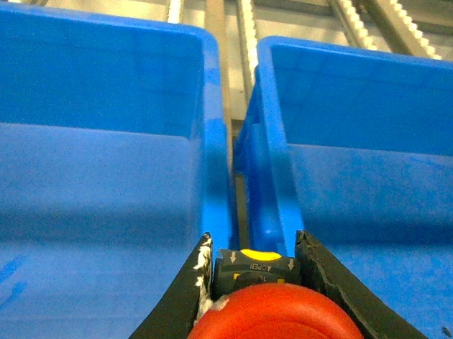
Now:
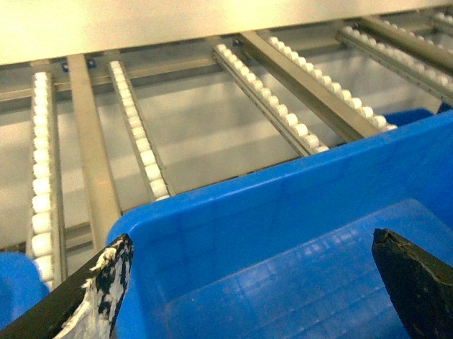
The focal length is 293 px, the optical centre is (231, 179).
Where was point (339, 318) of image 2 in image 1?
[368, 204]
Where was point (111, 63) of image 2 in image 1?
out of view
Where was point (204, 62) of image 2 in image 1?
[318, 1]
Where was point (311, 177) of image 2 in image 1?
[398, 71]
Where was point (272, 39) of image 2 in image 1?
[391, 0]
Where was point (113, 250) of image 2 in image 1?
on the gripper
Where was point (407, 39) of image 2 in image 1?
out of view
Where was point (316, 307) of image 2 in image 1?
[353, 191]
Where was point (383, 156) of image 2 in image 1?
out of view
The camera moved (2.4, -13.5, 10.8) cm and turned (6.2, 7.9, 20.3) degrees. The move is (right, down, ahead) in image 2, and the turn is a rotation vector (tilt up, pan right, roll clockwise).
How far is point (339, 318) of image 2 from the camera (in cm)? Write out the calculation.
Same point in image 1: (368, 204)
Lens distortion: small
Without the rotation = (368, 204) rotated by (-6.2, -7.9, -20.3) degrees = (328, 193)
Parallax in y = 193 - 318 = -125 px
Pixels from centre = 193 - 179 = 14 px
Depth = (focal length * move down - pixels from centre * move ahead) / parallax = (293 * (-13.5) - 14 * 10.8) / (-125) = (-3955.5 - 151.2) / (-125) = -4106.7 / (-125) = 32.9 cm
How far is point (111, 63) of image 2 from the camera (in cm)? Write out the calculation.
Same point in image 1: out of view, so can't triangulate
Depth by eye ~ 69.2 cm
